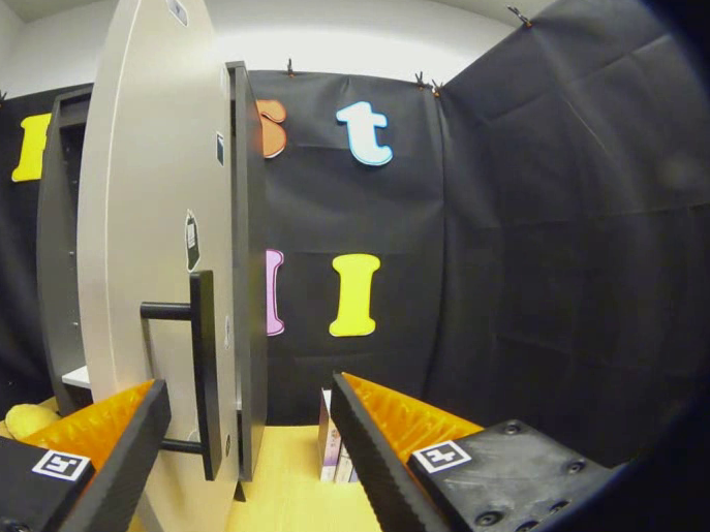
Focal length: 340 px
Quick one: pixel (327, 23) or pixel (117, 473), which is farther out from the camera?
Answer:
pixel (327, 23)
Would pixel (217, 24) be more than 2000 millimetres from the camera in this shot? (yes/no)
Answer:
no
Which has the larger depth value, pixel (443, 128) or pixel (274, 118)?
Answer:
pixel (443, 128)
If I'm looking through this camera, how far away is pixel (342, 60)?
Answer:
1036 millimetres
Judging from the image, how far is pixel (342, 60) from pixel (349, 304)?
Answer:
992 millimetres
